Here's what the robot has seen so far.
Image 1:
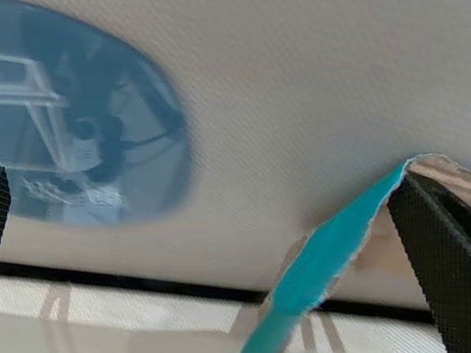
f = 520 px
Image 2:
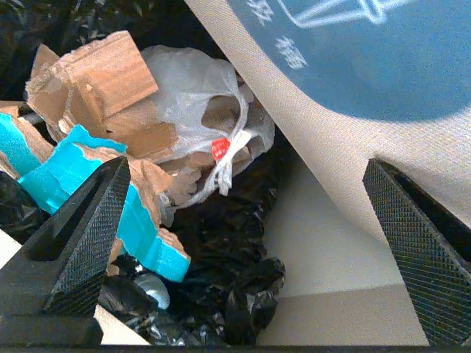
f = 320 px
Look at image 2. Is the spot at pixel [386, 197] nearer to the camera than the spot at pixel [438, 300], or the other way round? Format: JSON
{"answer": "spot at pixel [438, 300]"}
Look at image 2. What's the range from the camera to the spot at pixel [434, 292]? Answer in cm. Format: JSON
{"answer_cm": 8.8}
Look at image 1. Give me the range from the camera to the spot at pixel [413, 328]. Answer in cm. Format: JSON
{"answer_cm": 21.2}
